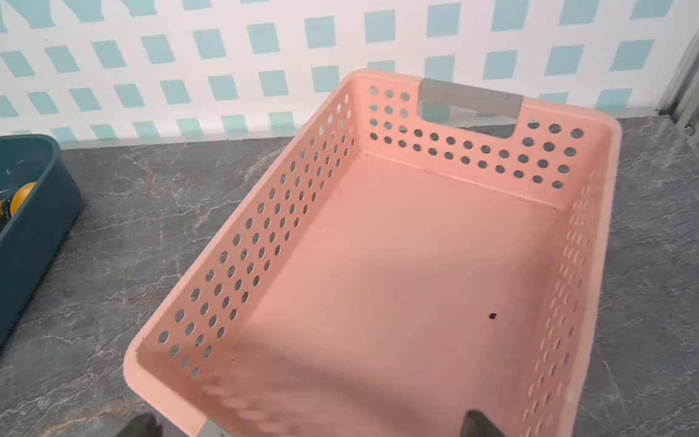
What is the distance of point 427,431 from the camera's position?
26.2 centimetres

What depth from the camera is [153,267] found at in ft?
1.175

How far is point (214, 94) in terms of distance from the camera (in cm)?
46.8

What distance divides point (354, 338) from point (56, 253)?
0.998 feet

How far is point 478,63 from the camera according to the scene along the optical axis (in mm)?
435

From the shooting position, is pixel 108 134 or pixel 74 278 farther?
pixel 108 134

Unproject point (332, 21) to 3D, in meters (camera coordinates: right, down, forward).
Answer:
(-0.019, -0.185, 0.407)

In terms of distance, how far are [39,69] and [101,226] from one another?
0.700 feet

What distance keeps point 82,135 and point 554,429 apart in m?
0.584

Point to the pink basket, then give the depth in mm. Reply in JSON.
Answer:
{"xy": [308, 423], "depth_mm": 267}

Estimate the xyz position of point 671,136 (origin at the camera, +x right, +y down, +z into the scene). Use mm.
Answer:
(290, -71, 405)

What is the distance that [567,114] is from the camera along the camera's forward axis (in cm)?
31.0

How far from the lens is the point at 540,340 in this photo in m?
0.282

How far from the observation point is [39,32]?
0.417 metres

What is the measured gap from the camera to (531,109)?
0.320 metres

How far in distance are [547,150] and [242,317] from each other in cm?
26.3

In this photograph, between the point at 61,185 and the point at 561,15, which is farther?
the point at 561,15

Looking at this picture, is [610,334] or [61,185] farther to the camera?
[61,185]
